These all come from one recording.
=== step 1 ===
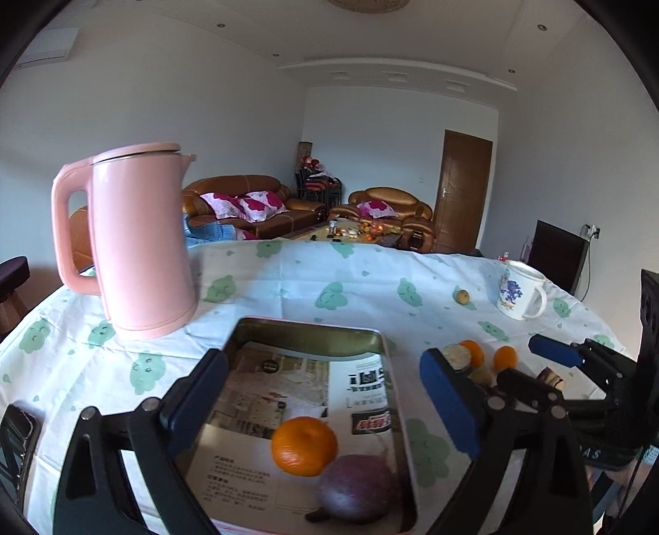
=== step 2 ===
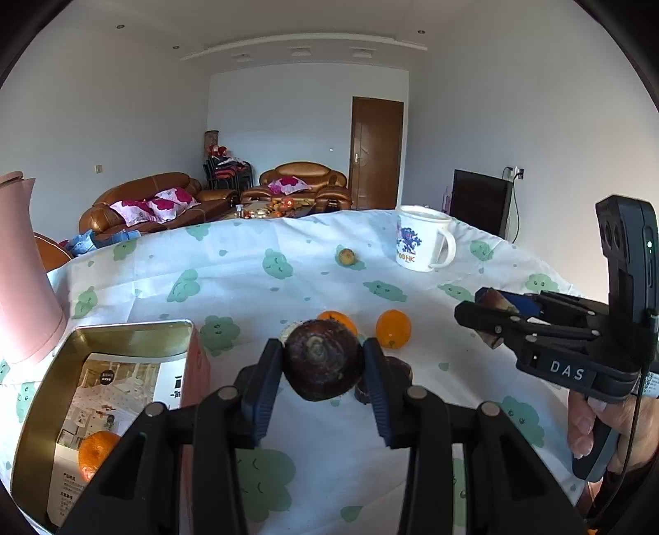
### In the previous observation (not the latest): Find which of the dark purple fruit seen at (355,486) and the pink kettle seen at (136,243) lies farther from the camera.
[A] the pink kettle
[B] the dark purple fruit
A

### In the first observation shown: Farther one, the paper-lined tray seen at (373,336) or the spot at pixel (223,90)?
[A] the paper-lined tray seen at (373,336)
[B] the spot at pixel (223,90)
B

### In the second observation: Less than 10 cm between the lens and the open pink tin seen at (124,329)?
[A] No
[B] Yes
A

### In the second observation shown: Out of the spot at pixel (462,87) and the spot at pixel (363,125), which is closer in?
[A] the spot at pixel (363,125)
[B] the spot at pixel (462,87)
B

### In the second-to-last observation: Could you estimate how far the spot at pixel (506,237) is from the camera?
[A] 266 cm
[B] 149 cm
A

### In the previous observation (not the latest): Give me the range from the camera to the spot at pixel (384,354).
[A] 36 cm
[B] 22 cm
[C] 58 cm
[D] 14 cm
B

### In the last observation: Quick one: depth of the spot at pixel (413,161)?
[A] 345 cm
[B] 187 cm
A

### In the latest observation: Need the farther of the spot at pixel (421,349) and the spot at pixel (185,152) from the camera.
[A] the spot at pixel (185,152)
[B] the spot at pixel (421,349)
A

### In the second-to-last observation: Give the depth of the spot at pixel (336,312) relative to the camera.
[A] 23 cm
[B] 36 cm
B

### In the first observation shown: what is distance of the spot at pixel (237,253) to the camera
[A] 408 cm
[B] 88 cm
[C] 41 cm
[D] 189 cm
C

